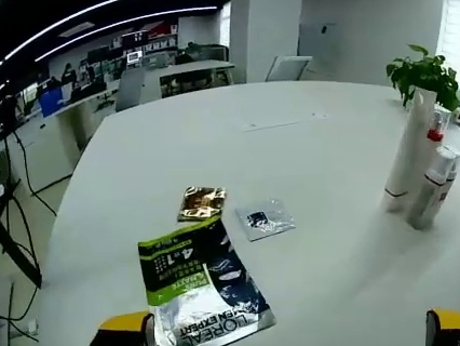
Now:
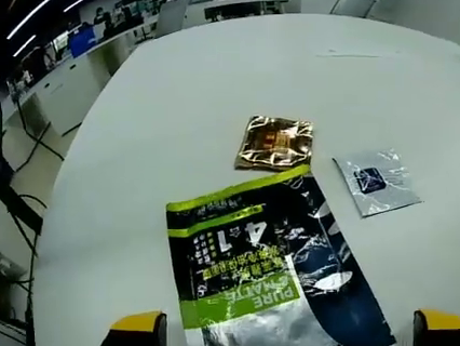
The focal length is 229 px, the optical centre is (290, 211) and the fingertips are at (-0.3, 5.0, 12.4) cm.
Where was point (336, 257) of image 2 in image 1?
[232, 263]
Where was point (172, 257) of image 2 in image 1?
[142, 270]
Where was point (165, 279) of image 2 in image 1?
[138, 282]
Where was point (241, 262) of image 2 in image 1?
[179, 268]
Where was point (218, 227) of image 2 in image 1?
[167, 253]
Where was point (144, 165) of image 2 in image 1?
[120, 220]
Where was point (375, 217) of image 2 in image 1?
[258, 241]
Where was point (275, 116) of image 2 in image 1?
[202, 186]
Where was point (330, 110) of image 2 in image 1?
[244, 174]
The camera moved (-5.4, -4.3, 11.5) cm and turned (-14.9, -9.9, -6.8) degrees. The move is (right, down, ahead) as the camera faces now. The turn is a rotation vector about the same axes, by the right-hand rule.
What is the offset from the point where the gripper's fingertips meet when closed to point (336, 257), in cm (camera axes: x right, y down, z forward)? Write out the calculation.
In image 1: (232, 263)
Lens distortion: too large to triangulate
Depth by eye: about 14.5 cm
Right of the camera = (x - centre x) * depth / focal length = (336 - 290) * 14.5 / 229 = 2.9 cm
Down from the camera = (y - centre y) * depth / focal length = (257 - 211) * 14.5 / 229 = 2.9 cm
From the fingertips = (right, down, depth) - fingertips = (2.9, 2.9, 14.5) - (-0.3, 5.0, 12.4) = (3.2, -2.1, 2.1) cm
Between the fingers? no
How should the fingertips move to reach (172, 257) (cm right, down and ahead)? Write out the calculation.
In image 1: (142, 270)
Lens distortion: too large to triangulate
Depth by eye: about 13.9 cm
Right of the camera: about -8.0 cm
Down from the camera: about 3.2 cm
From the fingertips = (right, down, depth) - fingertips = (-8.0, 3.2, 13.9) - (-0.3, 5.0, 12.4) = (-7.7, -1.8, 1.5) cm
Between the fingers? no
